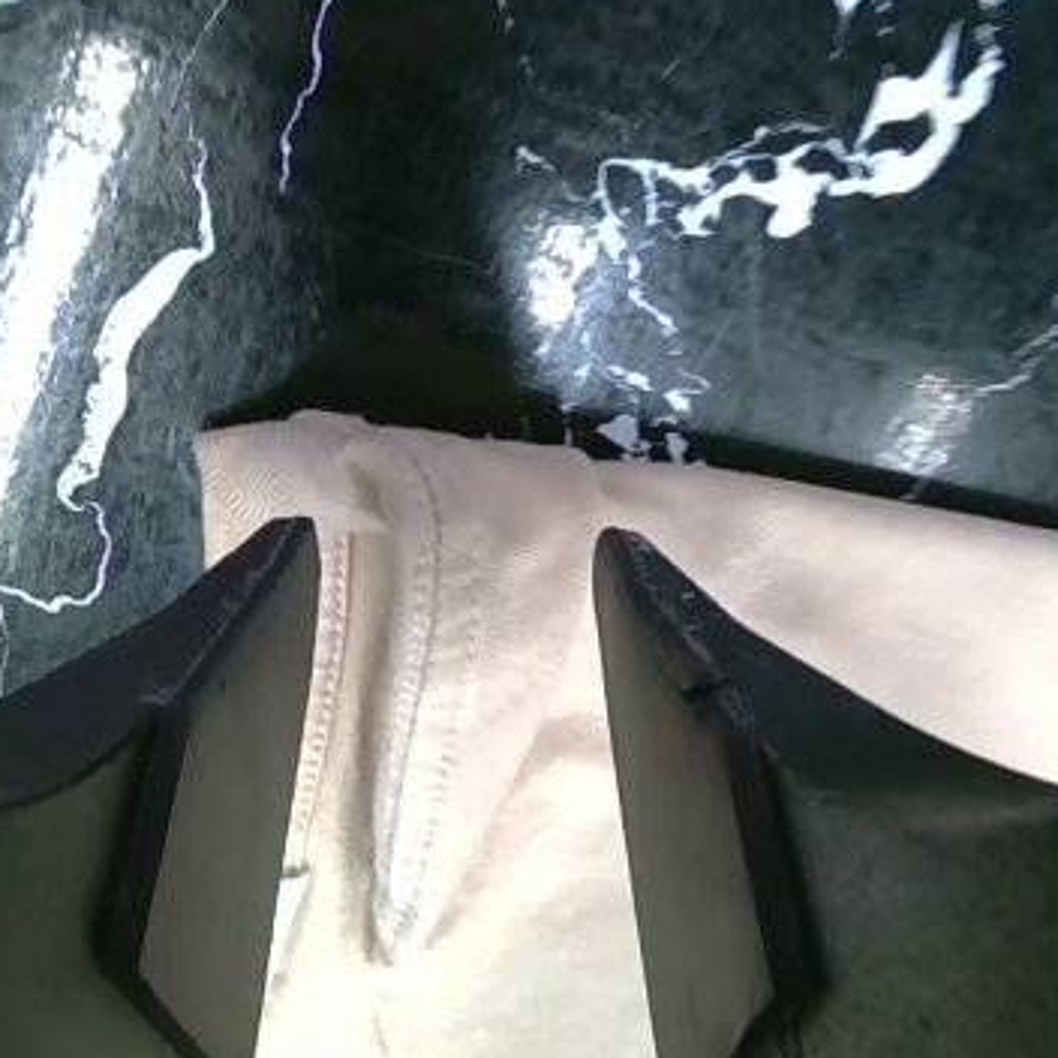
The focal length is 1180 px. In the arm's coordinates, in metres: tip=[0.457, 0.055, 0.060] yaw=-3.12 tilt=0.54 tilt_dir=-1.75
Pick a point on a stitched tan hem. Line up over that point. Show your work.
Stitched tan hem: at (407, 668)
Spot straight below the gripper: (442, 503)
Gap right in the picture ~ -0.005 m
Gap up in the picture ~ -0.025 m
Picture right, in the arm's axes = (cos(yaw), sin(yaw)) = (cos(-3.12), sin(-3.12)) = (-1.000, -0.022)
Picture up, in the arm's axes = (-sin(yaw), cos(yaw)) = (0.022, -1.000)
Move = gap right * picture right + gap up * picture up = -0.005 * (-1.000, -0.022) + (-0.025) * (0.022, -1.000) = (0.004, 0.025) m
Goal = tip + move = (0.457, 0.055) + (0.004, 0.025) = (0.461, 0.080) m
Length of the move = sqrt(0.004**2 + 0.025**2) = 0.025 m
Lined up to begin with (within 0.02 m)? 0.025 >= 0.02, so no
